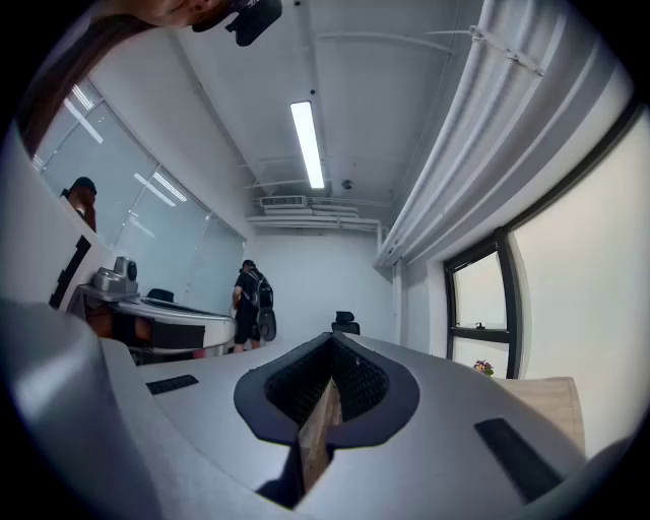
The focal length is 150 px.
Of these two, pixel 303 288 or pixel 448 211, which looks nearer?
pixel 448 211

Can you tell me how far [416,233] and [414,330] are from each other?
4.544 ft

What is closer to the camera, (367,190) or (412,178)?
(412,178)

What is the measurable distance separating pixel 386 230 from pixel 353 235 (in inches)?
26.75

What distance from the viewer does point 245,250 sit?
9.938 ft

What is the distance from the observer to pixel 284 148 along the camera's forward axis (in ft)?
6.703

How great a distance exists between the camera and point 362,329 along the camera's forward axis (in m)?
2.548

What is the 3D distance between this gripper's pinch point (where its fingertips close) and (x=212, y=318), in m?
0.101

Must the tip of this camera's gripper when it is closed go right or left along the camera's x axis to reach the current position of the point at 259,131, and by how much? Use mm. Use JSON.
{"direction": "left", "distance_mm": 1060}

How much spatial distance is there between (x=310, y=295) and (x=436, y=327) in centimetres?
209.7

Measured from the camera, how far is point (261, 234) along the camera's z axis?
335.0 centimetres

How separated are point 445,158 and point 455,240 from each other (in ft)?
2.766

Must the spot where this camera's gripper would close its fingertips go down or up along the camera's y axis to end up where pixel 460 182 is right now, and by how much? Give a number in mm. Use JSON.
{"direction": "up", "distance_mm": 590}

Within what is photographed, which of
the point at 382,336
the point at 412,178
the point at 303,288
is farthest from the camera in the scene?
the point at 303,288

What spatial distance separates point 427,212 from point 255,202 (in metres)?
3.311

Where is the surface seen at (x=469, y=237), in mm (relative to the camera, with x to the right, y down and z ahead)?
(1262, -199, 1120)

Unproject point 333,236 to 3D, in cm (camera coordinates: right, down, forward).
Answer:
(3.5, -47.6, 317.8)

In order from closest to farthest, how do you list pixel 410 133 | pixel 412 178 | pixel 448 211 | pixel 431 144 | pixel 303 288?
pixel 448 211 → pixel 431 144 → pixel 410 133 → pixel 412 178 → pixel 303 288

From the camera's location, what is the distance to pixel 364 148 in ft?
6.188

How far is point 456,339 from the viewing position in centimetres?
136.8

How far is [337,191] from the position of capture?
2698mm

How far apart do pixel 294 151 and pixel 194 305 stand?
282.6 centimetres

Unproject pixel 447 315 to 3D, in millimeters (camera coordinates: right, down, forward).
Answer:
(1399, 687, 1541)

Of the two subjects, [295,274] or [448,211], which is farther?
[295,274]

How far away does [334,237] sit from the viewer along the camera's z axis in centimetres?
316.6

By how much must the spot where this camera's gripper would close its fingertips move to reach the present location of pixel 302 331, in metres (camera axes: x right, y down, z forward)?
(-0.538, 1.276, 2.508)

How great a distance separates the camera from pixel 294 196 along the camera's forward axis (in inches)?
98.89
